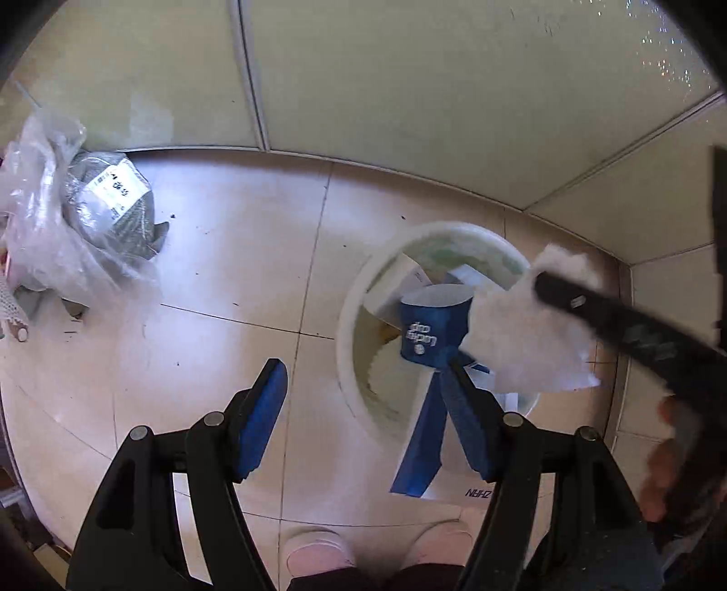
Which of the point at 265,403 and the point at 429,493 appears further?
the point at 429,493

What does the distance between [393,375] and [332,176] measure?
0.286m

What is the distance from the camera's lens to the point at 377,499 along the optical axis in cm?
32.6

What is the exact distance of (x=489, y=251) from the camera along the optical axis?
21.1 cm

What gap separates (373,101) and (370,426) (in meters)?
0.253

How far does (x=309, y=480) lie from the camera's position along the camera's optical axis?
1.039 feet

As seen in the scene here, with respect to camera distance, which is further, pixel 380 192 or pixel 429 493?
pixel 380 192

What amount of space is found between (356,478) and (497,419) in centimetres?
33.8

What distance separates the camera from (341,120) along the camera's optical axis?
0.751ft

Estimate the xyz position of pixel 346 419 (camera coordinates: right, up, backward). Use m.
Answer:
(-0.024, -0.164, -0.338)

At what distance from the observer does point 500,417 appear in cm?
7.3

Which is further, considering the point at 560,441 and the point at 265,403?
the point at 265,403

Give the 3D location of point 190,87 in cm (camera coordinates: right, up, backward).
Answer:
(-16.3, 19.3, -17.0)

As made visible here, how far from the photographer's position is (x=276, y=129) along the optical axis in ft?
0.817

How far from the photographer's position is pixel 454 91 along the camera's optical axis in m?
0.171

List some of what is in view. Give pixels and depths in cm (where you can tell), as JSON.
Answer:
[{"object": "white bin", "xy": [350, 346], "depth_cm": 18.1}, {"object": "blue paper cup", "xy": [431, 328], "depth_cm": 18.5}, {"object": "crumpled plastic bag", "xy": [59, 237]}]

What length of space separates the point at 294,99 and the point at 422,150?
0.139 metres

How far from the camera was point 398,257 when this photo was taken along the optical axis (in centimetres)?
19.5
